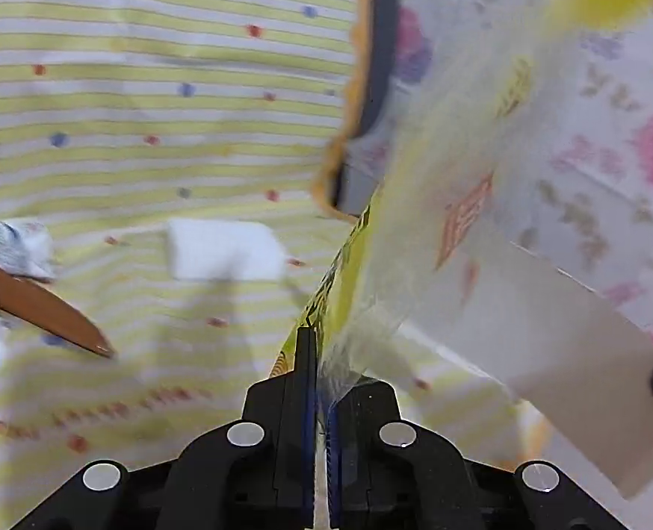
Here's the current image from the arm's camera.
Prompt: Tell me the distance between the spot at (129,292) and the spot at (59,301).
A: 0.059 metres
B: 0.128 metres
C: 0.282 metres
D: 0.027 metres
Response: A: 0.059 metres

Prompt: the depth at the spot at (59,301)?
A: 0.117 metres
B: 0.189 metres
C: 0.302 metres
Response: C: 0.302 metres

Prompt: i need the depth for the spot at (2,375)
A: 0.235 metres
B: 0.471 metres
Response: A: 0.235 metres

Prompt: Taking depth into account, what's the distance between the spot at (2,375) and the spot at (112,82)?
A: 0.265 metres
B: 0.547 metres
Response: A: 0.265 metres

